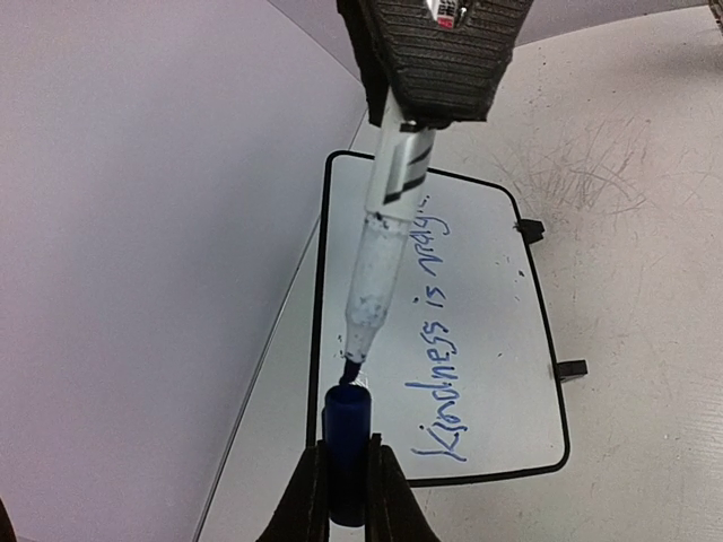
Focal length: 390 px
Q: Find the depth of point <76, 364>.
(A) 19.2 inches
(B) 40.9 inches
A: A
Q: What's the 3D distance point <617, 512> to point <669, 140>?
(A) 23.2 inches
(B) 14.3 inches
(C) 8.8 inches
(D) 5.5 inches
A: B
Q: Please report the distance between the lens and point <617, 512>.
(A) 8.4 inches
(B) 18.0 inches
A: A
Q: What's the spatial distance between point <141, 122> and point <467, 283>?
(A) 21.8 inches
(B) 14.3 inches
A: A
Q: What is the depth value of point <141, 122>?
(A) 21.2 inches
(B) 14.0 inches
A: A
